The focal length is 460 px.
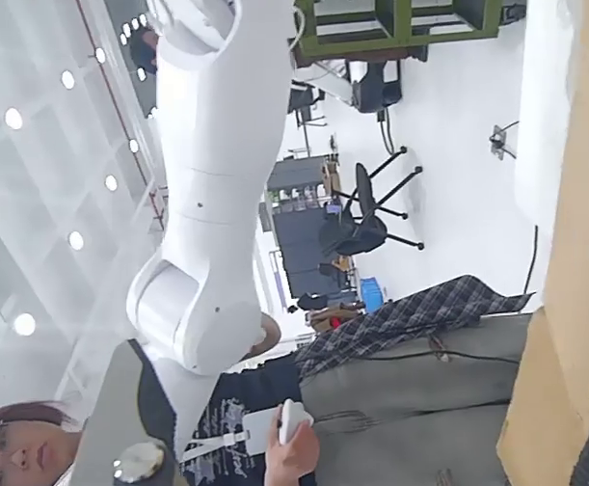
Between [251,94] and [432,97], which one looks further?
[432,97]

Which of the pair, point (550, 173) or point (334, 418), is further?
point (334, 418)

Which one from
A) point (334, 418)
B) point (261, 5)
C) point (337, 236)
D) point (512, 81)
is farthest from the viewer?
point (337, 236)

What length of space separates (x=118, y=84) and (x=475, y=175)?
5.473 meters

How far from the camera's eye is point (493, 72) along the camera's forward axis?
1921 mm

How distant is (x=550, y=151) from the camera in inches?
18.25

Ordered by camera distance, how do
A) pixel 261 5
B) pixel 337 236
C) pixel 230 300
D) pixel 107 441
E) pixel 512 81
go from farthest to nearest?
pixel 337 236
pixel 512 81
pixel 230 300
pixel 261 5
pixel 107 441

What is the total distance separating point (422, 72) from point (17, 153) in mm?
4265

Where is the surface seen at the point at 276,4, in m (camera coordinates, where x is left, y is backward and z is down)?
(0.013, -0.355, -0.165)

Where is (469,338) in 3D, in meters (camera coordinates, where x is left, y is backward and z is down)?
(-0.305, -0.783, 0.172)

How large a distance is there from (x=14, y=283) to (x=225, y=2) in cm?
537.2

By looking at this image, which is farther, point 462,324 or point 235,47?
point 462,324

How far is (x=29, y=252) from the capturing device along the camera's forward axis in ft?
17.010

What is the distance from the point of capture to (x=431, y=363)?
2.500 ft

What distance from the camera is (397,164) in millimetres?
3686

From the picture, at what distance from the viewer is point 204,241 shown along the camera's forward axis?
1.337ft

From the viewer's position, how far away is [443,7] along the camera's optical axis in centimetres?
176.5

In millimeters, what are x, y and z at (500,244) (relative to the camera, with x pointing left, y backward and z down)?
(-928, -2045, -1)

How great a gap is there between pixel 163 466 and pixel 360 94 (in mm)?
3478

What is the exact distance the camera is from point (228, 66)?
36.0 cm

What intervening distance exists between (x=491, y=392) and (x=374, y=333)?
0.235 meters

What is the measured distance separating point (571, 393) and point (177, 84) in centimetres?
33.6

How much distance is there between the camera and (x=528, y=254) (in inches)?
70.24
